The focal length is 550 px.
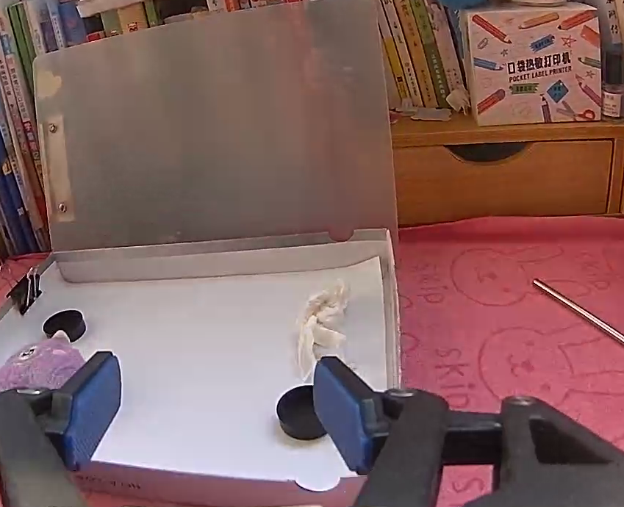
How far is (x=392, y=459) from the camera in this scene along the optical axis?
75 millimetres

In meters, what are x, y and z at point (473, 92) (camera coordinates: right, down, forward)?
(0.139, -0.131, 0.432)

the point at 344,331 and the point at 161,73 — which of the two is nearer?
the point at 344,331

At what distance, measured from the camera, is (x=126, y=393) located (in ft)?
1.095

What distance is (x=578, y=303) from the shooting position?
363 millimetres

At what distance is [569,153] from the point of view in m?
0.427

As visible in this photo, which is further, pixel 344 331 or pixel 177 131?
pixel 177 131

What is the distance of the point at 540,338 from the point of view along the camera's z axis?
341 millimetres

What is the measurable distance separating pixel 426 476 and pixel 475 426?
0.022 metres

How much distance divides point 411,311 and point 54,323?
273mm

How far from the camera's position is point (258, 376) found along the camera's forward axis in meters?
0.338

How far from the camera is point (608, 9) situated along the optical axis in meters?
0.383

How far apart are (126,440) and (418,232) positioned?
0.947 feet

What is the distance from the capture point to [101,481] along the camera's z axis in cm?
25.3

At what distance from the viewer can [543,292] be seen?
381mm

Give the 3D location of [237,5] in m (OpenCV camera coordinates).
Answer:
(-0.057, -0.209, 0.425)

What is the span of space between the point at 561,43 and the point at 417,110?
0.487 ft

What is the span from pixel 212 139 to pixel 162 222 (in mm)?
85

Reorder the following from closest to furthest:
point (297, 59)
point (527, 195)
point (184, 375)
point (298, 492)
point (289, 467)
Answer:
point (298, 492), point (289, 467), point (184, 375), point (297, 59), point (527, 195)

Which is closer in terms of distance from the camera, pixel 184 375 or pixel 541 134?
pixel 184 375

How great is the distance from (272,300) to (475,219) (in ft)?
0.609

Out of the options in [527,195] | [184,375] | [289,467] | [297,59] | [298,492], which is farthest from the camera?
[527,195]

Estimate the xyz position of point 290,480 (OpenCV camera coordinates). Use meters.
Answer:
(-0.007, 0.102, 0.232)
